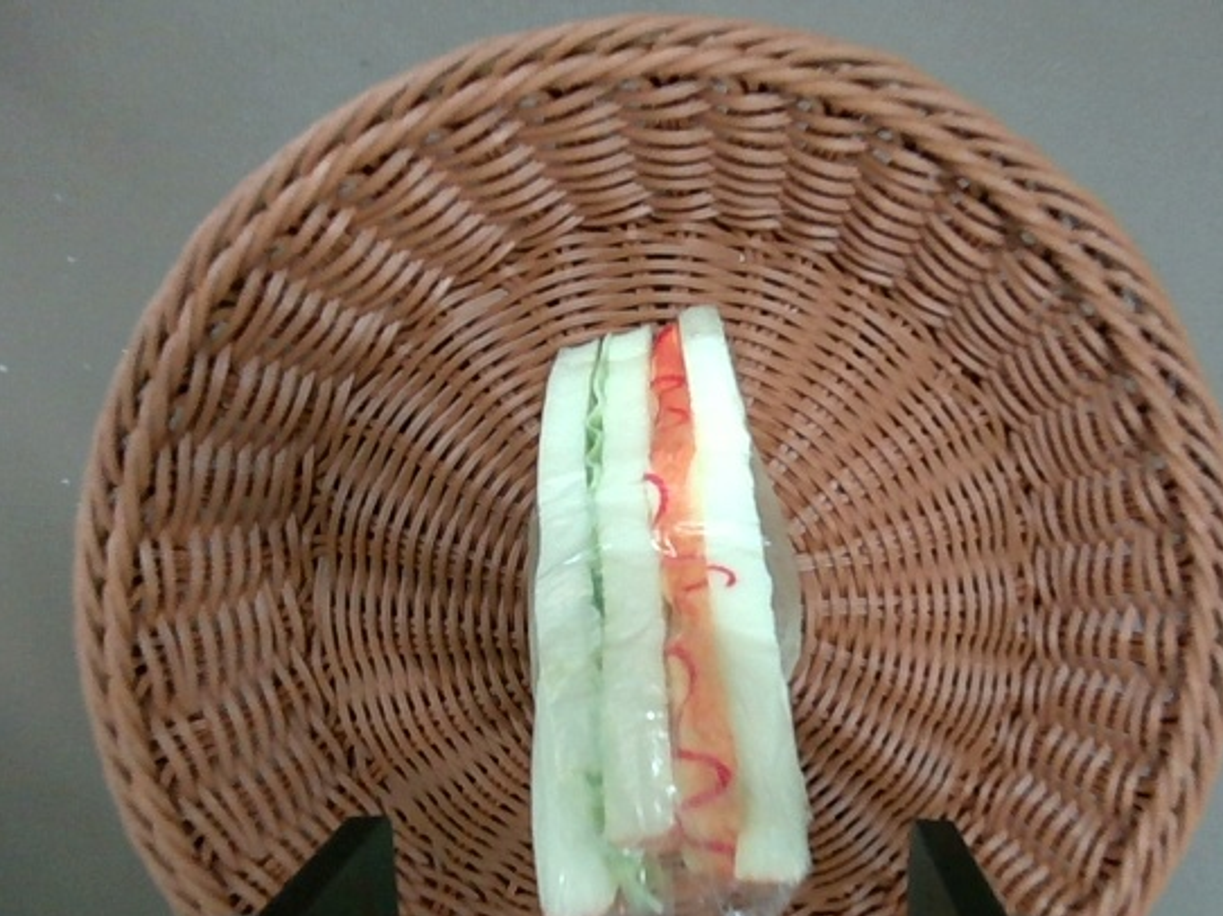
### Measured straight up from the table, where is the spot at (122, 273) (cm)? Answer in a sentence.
It's 0.0 centimetres up.

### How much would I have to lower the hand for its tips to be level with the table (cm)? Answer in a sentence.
The drop is 11.3 centimetres.

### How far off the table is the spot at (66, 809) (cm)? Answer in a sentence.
It's 0.0 centimetres up.

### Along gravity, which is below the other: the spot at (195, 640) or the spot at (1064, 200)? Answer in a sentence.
The spot at (195, 640) is lower.

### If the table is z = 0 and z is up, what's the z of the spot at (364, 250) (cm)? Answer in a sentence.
It's 3.8 centimetres up.

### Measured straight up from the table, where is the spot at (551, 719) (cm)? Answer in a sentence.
It's 10.7 centimetres up.

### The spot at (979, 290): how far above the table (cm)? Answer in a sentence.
Its height is 3.5 centimetres.

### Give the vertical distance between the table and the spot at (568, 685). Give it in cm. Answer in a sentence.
It's 10.4 centimetres up.

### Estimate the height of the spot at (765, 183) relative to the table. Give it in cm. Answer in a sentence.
Its height is 3.0 centimetres.

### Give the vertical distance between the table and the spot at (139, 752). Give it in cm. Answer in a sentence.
It's 5.3 centimetres up.

